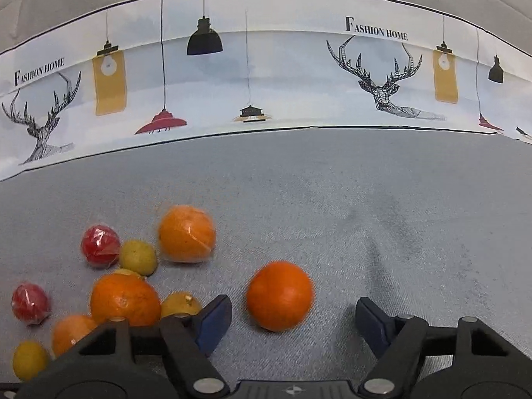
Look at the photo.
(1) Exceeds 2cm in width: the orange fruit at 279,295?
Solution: Yes.
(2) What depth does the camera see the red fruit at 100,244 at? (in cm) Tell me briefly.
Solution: The red fruit at 100,244 sits 16.5cm from the camera.
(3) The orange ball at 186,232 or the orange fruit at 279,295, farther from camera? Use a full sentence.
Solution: As for the orange ball at 186,232 and the orange fruit at 279,295, the farther away is the orange ball.
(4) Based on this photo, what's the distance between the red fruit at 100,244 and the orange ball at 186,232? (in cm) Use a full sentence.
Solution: A string stretched from the red fruit at 100,244 to the orange ball at 186,232 would measure 6.7cm.
